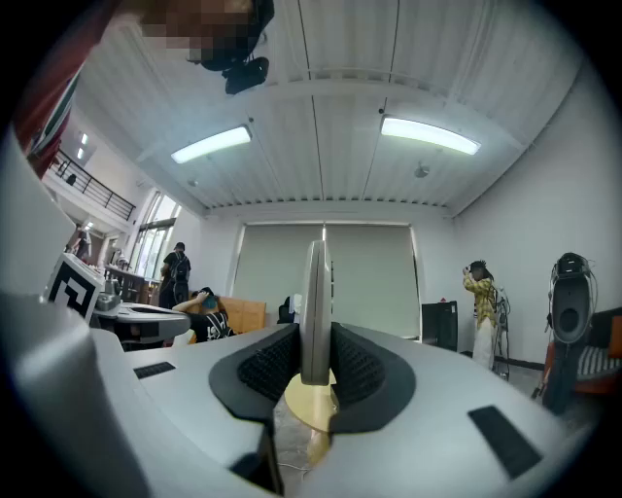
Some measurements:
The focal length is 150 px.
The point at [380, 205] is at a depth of 2.92 m.
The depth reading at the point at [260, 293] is 2.88 m.
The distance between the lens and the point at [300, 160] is 2.11 m.
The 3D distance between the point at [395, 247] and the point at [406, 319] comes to 1.46 m.
